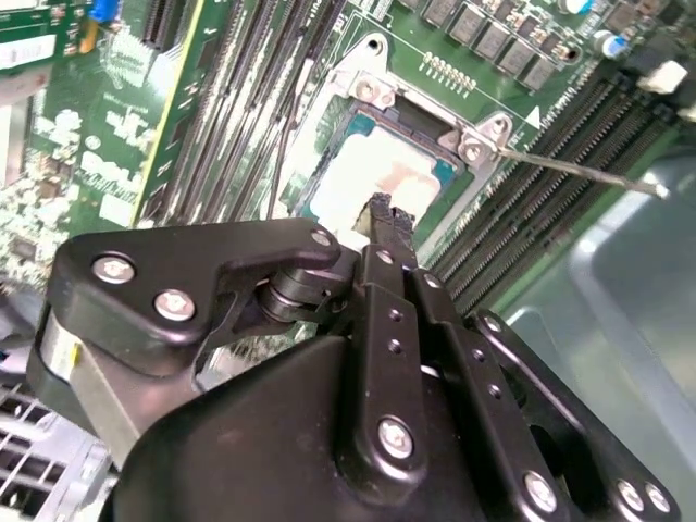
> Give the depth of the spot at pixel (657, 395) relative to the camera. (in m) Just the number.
0.134
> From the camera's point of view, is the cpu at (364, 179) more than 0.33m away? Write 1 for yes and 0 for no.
0
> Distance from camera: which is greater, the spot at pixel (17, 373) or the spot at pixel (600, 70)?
spot at pixel (17, 373)
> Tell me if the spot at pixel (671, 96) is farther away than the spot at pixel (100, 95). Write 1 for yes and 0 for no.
0
